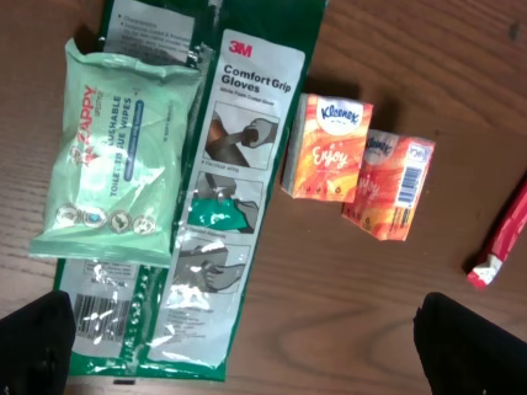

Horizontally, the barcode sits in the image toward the left.
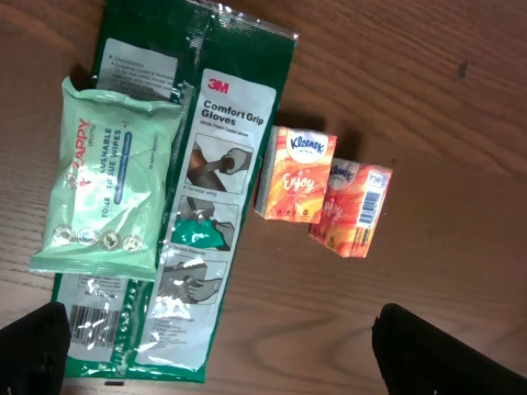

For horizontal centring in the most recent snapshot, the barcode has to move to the right.
